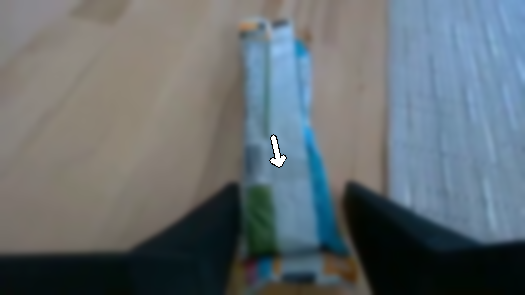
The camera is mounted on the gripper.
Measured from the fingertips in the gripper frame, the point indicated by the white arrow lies 0.7 cm left, 1.8 cm up and 1.2 cm back.
